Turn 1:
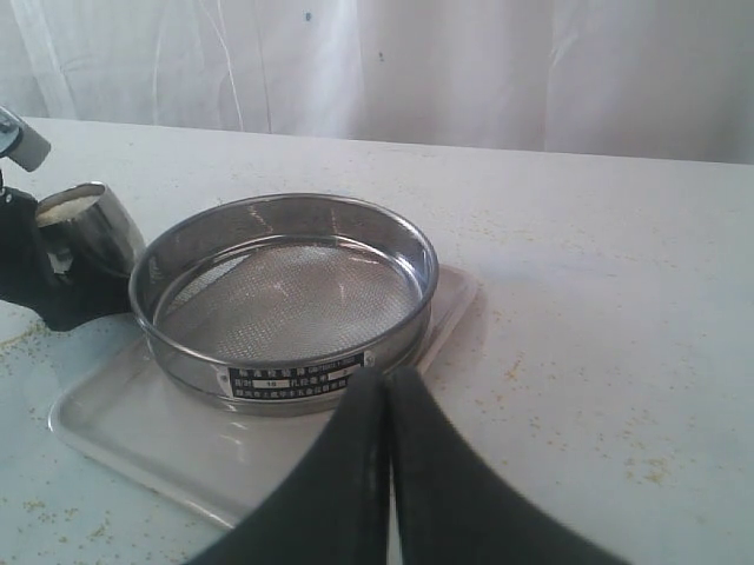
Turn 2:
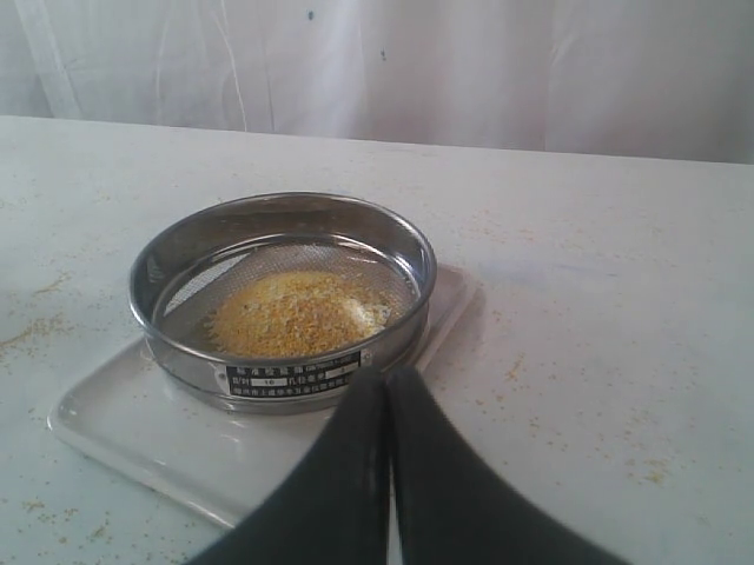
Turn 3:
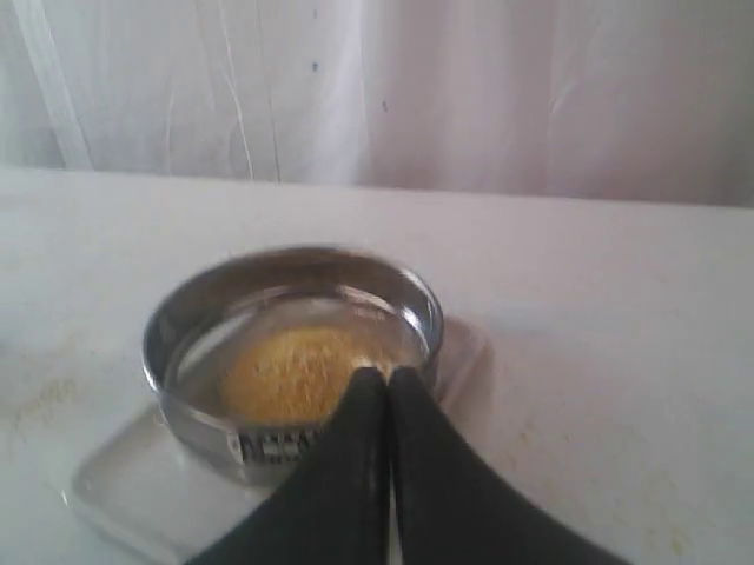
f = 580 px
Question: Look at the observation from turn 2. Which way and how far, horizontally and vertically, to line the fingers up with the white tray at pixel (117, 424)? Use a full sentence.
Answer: The horizontal and vertical correction to target the white tray at pixel (117, 424) is 15.6 centimetres to the left and 14.5 centimetres down.

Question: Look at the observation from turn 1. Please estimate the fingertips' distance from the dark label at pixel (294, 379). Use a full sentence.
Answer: The dark label at pixel (294, 379) lies roughly 20.8 centimetres from the fingertips.

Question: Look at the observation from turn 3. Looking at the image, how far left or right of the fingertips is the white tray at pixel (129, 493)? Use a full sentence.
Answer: The left/right displacement of the white tray at pixel (129, 493) relative to the tool tip is 14.8 centimetres to the left.

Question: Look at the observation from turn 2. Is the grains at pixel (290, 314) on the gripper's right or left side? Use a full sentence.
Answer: Relative to my fingers, the grains at pixel (290, 314) are on my left.

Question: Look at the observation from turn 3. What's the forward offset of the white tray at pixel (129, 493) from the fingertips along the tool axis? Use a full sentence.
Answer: For the fingertips to be even with the white tray at pixel (129, 493), the arm must advance 18.2 centimetres.

